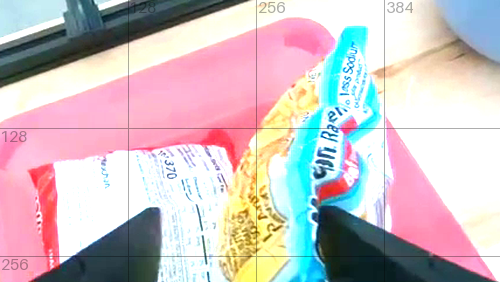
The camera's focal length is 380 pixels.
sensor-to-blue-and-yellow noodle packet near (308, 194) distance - 10.4 centimeters
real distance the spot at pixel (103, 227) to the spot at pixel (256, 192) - 8.6 centimeters
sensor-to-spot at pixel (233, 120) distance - 23.3 centimeters
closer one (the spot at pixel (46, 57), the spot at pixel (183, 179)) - The spot at pixel (183, 179)
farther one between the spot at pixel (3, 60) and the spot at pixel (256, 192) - The spot at pixel (3, 60)
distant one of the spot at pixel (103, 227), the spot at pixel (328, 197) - The spot at pixel (103, 227)
